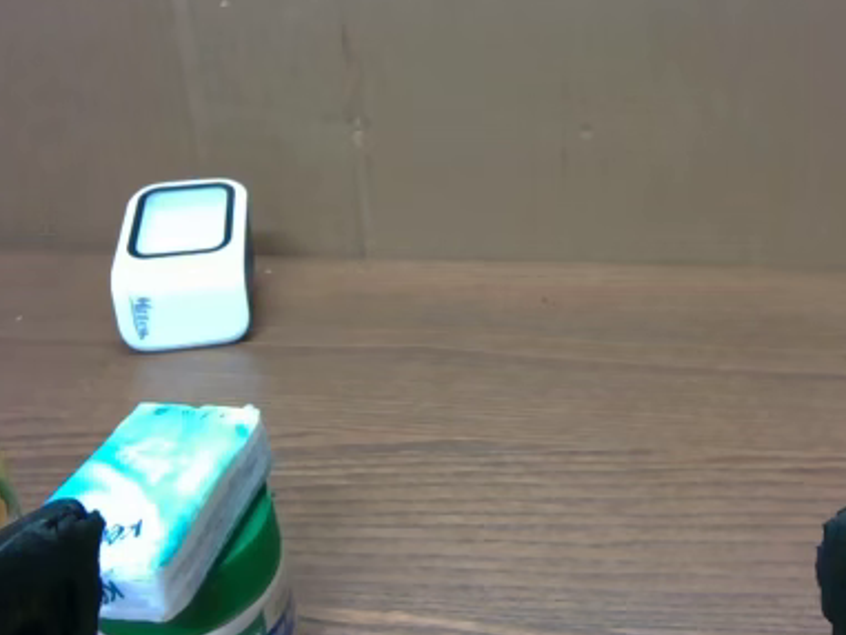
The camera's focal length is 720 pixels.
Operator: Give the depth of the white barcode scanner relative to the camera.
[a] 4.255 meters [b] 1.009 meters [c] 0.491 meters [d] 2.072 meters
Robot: [c] 0.491 meters
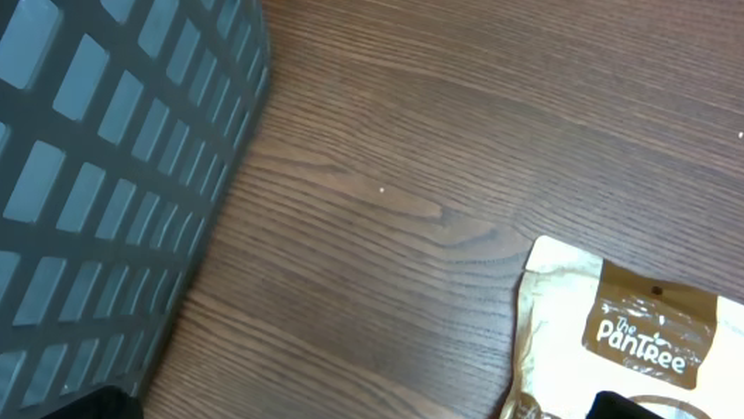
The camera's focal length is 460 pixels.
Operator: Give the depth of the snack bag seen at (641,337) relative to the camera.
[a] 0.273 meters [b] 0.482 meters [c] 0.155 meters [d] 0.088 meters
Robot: [a] 0.273 meters
